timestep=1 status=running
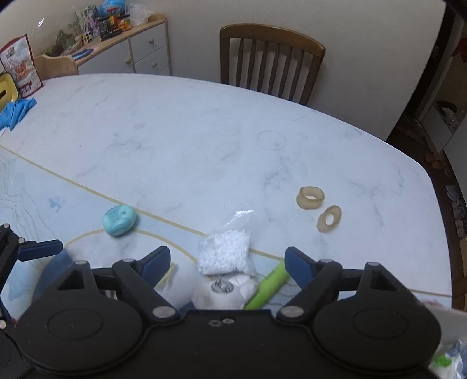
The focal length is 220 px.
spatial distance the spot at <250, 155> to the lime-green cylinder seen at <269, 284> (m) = 0.17
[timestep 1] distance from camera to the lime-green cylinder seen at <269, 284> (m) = 0.18
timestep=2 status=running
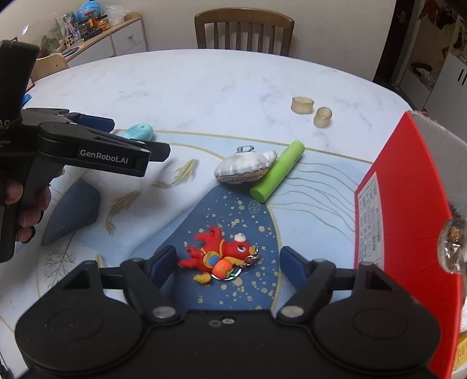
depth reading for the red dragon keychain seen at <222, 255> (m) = 0.15
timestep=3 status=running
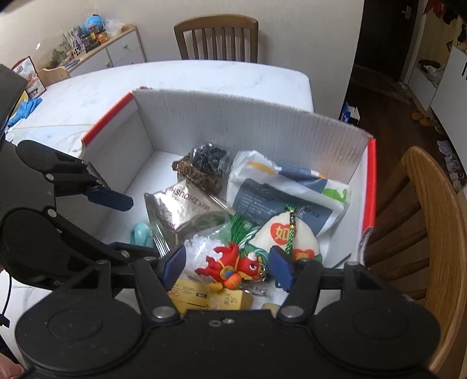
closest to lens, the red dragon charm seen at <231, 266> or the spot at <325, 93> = red dragon charm seen at <231, 266>
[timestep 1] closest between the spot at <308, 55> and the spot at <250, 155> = spot at <250, 155>
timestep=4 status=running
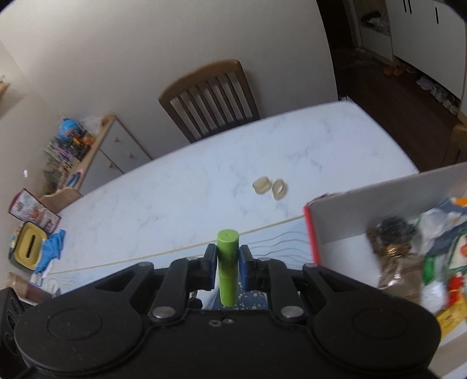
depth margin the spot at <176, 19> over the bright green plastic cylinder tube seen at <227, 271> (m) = 0.60
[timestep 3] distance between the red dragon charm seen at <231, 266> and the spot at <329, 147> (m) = 0.14
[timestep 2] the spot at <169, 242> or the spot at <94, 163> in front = spot at <94, 163>
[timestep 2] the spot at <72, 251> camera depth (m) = 0.16
